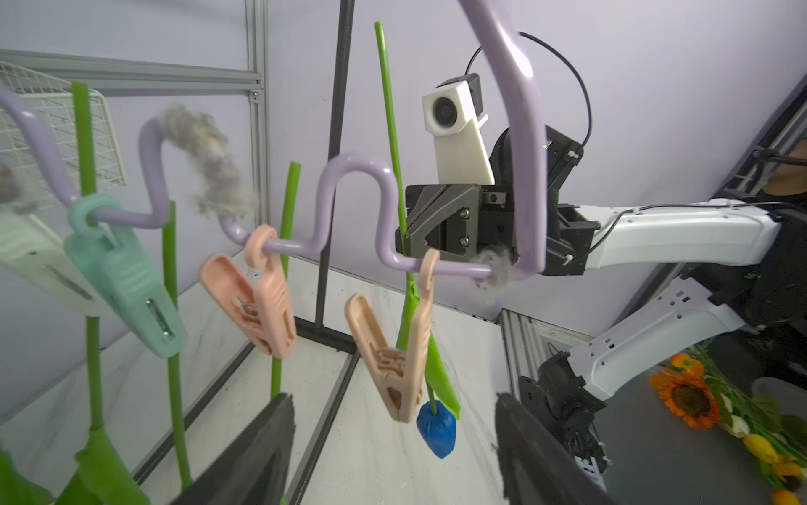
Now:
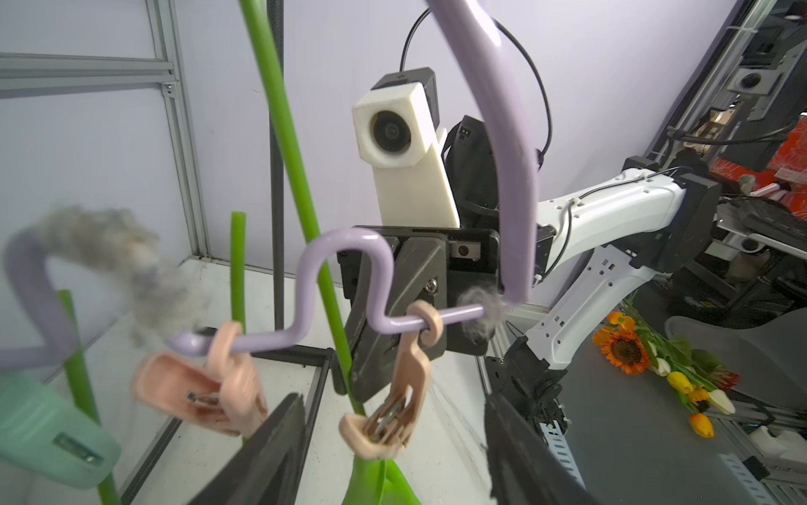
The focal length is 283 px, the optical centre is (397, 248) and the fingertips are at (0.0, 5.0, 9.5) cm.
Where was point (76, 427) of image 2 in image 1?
[162, 301]
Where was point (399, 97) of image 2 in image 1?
[451, 88]
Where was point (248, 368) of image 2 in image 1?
[279, 278]
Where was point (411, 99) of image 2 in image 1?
[458, 89]
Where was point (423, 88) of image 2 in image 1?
[467, 84]
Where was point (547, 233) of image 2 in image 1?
[589, 225]
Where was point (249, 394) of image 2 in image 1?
[277, 302]
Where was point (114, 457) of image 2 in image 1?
[180, 339]
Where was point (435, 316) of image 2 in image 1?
[438, 255]
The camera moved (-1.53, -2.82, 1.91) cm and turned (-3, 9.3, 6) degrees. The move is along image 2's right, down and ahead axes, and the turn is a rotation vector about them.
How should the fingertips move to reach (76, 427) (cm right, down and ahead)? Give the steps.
Same point in image 1: (162, 301)
Lens distortion: small
Corrected for the turn = (162, 301) rotated by (3, -9.3, -6) degrees = (83, 324)
Parallax in y = 324 - 427 = -103 px
Pixels from centre = 324 - 248 = 76 px
Depth = (focal length × move down - pixels from centre × move ahead) / parallax = (283 × (-2.82) - 76 × 1.91) / (-103) = (-798.06 - 145.16) / (-103) = -943.22 / (-103) = 9.2 cm
Right of the camera ≈ -10.4 cm
Down from the camera ≈ 5.4 cm
From the fingertips = (right, down, depth) - fingertips = (-10.4, 5.4, 9.2) - (0.0, 5.0, 9.5) = (-10.4, 0.4, -0.3) cm
Between the fingers? no
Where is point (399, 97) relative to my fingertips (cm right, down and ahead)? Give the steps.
Same point in image 1: (451, 88)
Lens distortion: small, but non-square pixels can throw off triangulation
Depth by eye ≈ 12.8 cm
Right of the camera ≈ 0.1 cm
Down from the camera ≈ -6.4 cm
From the fingertips = (right, down, depth) - fingertips = (0.1, -6.4, 12.8) - (0.0, 5.0, 9.5) = (0.1, -11.4, 3.3) cm
Between the fingers? no
